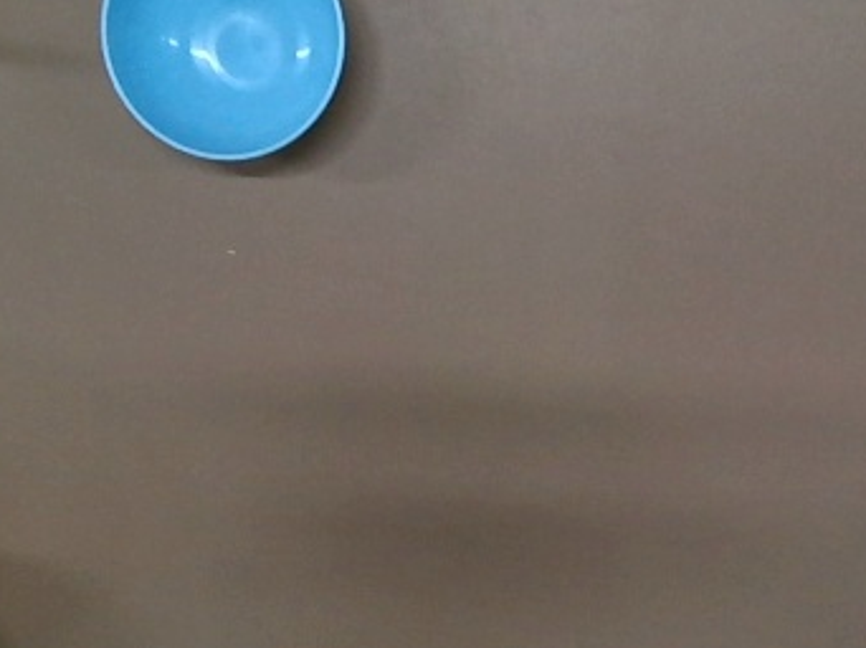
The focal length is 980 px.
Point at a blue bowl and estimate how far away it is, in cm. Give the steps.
Location: (224, 18)
Edge pixels: (102, 32), (343, 32)
Size in pixels = 343 - 102 = 241 px
Real size ~ 13.1 cm
Distance = focal length * real size / size in pixels = 980 * 13.1 / 241 = 53.3 cm
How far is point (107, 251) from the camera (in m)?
0.61
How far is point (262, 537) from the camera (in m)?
0.64
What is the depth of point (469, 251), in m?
0.61
